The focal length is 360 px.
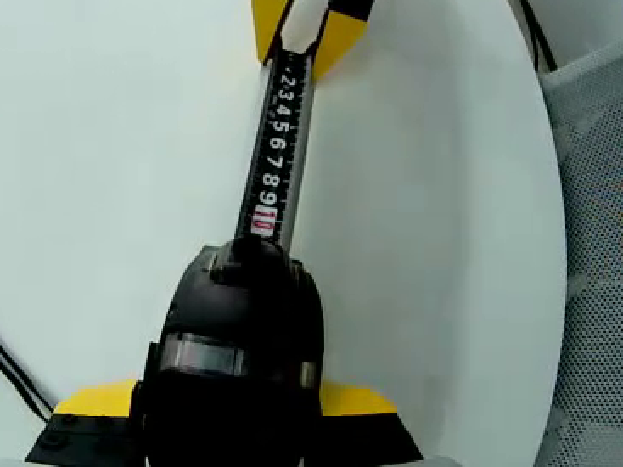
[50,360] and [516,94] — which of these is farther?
[516,94]

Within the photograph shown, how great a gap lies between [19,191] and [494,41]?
0.377 m

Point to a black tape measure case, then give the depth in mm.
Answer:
(231, 372), 78 mm

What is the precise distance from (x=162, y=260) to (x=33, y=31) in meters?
0.219

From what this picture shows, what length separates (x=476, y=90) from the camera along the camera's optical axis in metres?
0.231

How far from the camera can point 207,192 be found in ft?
0.586

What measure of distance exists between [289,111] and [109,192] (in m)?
0.107

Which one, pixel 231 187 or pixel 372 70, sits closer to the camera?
pixel 231 187

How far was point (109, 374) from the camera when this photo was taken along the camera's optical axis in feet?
0.487

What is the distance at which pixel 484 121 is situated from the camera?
22.5cm

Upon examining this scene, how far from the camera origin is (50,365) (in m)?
0.142

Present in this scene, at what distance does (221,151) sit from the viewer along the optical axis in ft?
0.607

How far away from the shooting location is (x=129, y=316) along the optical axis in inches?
6.19

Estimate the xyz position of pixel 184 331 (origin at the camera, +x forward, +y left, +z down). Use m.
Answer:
(0.083, 0.031, 0.025)

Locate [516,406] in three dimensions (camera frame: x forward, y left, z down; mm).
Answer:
(183, -136, 110)

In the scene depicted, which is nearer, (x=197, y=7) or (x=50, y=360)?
(x=50, y=360)

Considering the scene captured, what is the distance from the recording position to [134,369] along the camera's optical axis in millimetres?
152

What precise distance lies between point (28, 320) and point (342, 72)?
0.779ft
